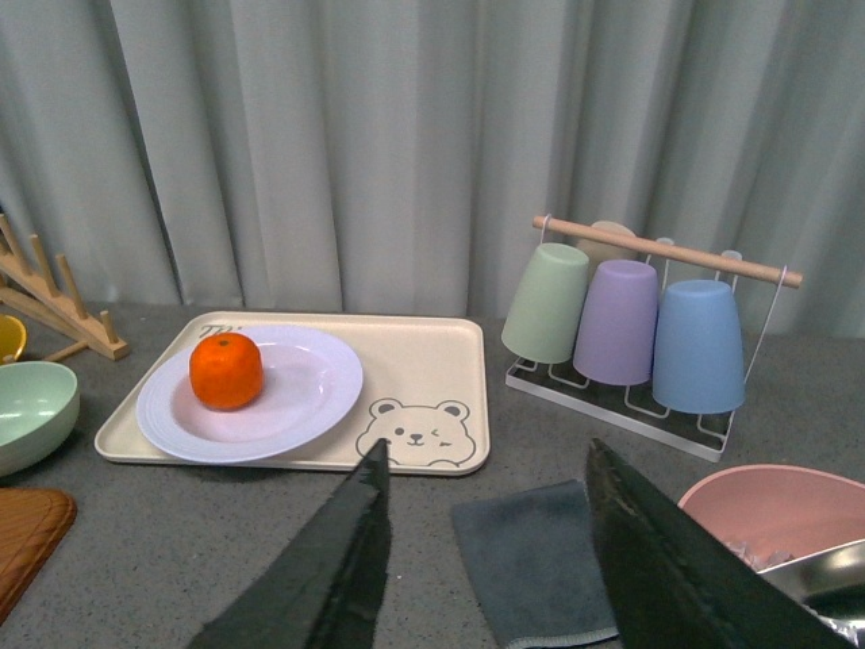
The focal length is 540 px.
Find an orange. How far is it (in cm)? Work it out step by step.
Location: (226, 371)
Opposite edges: (226, 333), (226, 409)
Size in the image = 409 − 333 = 76 px
Real size ≈ 7.7 cm
Depth = focal length × real size / size in the image = 540 × 7.7 / 76 = 54.7 cm
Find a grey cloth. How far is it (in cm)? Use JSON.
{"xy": [533, 568], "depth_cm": 40.2}
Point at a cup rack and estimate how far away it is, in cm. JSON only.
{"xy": [629, 409], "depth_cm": 56.4}
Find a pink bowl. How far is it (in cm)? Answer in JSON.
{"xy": [776, 507], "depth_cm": 38.0}
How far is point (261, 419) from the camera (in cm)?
55.6
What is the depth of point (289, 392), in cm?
59.0
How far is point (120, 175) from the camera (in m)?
0.667
